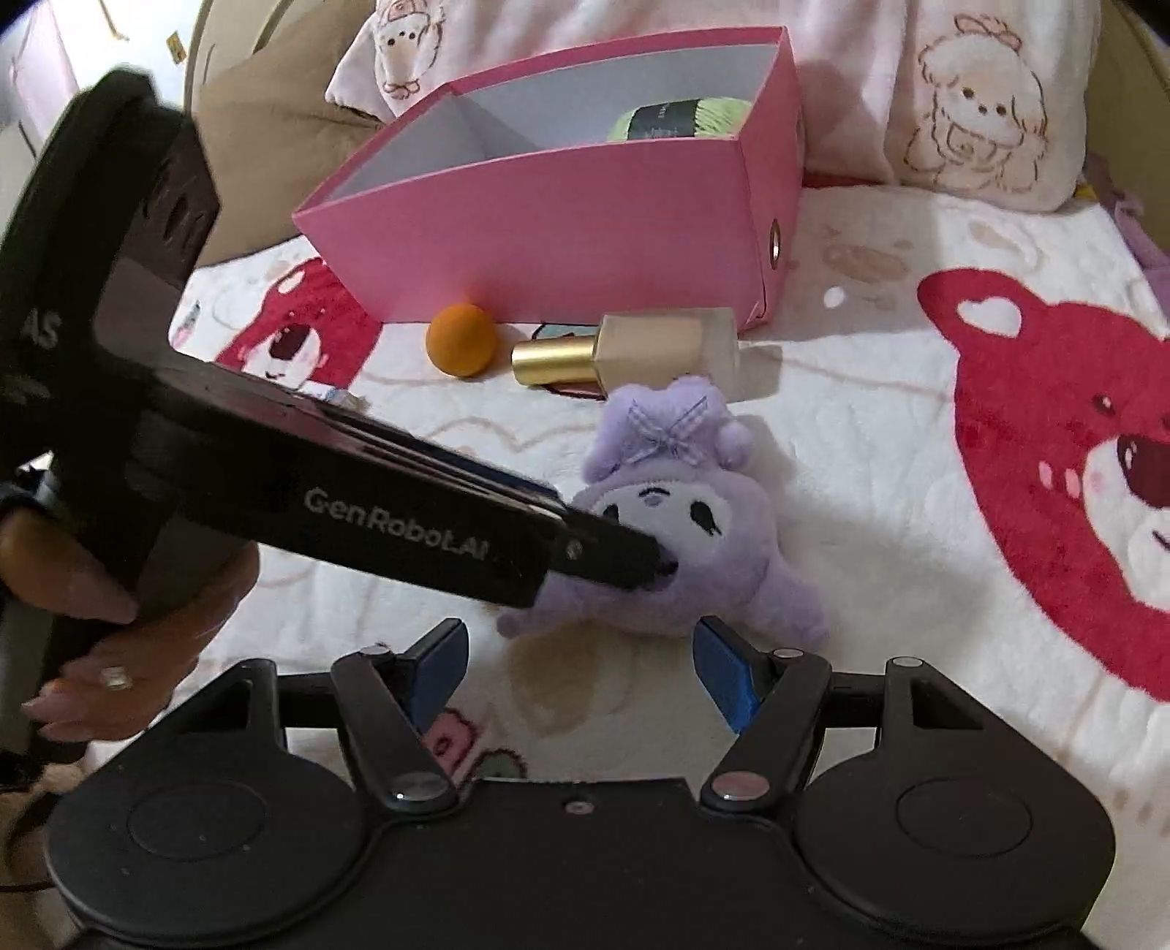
> Reading this image like a line of Arabic text, which would you reach first, the orange ball or the purple plush toy?
the purple plush toy
> Sliding the orange ball toward the purple plush toy? Push it left or right, as the camera sees it?
right
